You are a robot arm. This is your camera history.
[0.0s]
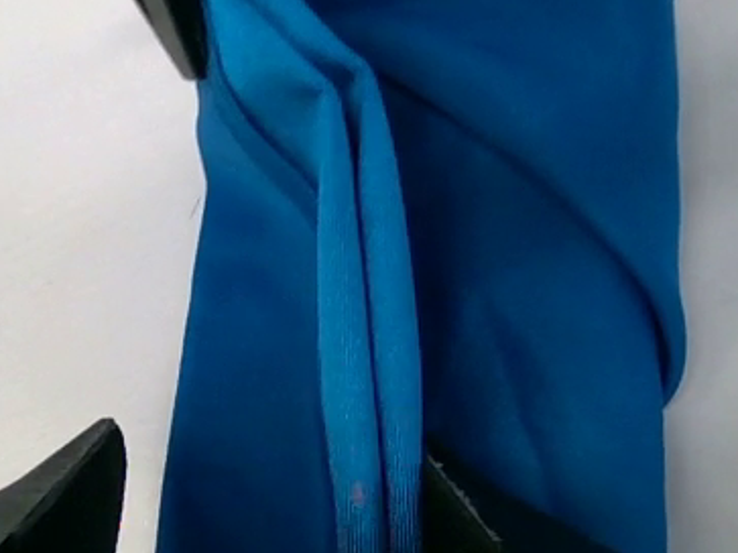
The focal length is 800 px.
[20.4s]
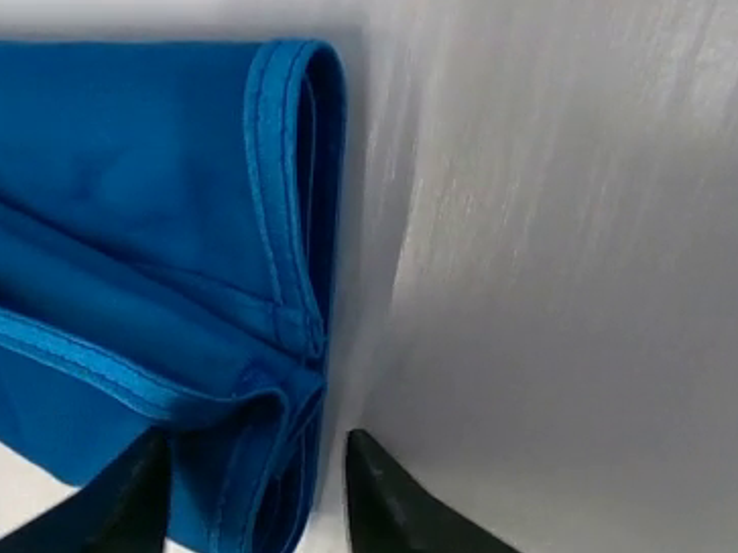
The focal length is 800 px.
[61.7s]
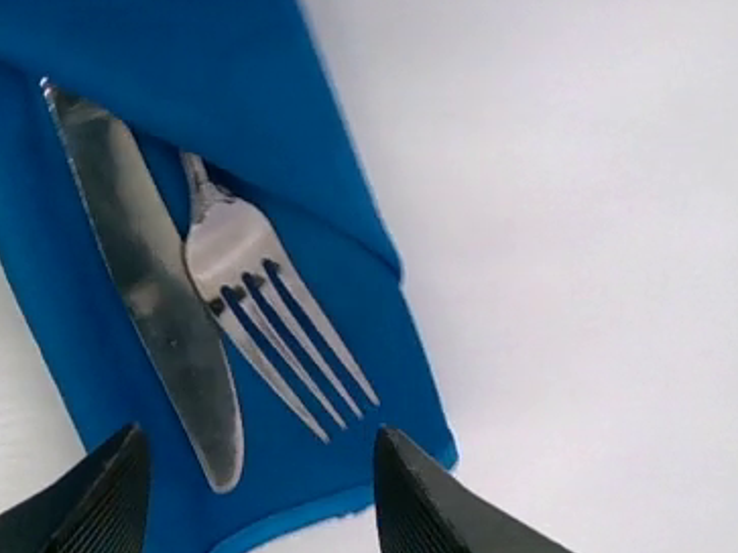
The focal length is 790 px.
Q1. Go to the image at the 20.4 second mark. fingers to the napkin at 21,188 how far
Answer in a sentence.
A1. The gap from the gripper tips to the napkin at 21,188 is around 2.9 inches.

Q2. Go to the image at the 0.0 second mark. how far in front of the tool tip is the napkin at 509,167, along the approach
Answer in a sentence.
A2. The gripper's remaining advance to be level with the napkin at 509,167 is 1.8 inches.

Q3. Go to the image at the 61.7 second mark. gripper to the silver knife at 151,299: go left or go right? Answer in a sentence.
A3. Relative to the end effector, the silver knife at 151,299 falls on the left.

